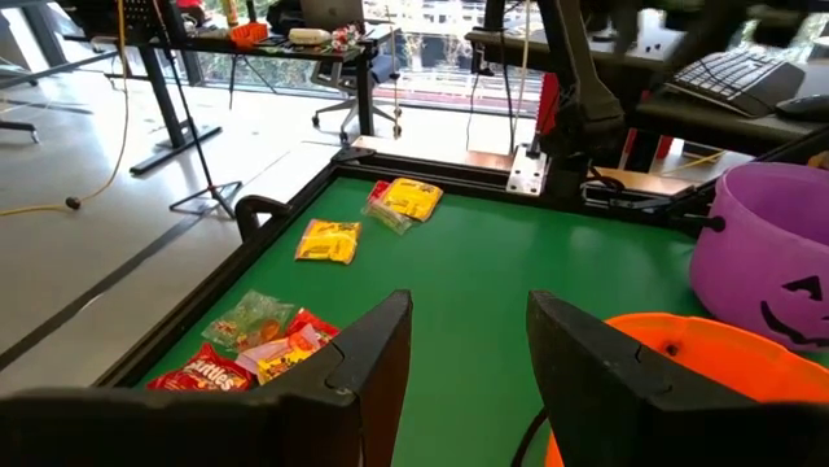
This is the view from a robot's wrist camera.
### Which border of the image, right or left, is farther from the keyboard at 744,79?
left

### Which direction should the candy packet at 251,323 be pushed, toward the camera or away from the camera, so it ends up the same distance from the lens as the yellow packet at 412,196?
away from the camera

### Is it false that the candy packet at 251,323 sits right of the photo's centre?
yes

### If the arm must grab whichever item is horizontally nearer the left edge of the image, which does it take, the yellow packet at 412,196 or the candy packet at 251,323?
the candy packet

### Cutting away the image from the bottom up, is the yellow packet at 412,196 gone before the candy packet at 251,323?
no

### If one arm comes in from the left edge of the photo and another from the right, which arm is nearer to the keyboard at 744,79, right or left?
right

